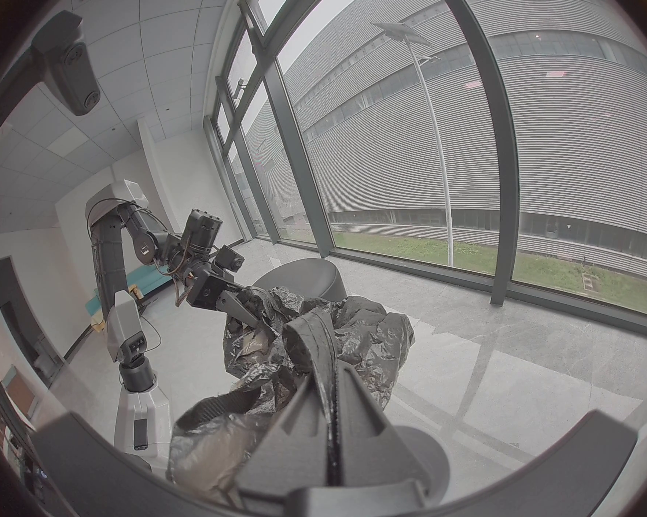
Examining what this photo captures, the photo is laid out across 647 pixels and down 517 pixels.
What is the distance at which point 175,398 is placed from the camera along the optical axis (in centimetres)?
73.0

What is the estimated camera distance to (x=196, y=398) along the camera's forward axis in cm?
72.3

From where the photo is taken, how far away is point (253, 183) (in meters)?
2.49

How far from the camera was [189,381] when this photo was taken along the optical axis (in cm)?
83.3

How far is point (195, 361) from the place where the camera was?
38.47 inches
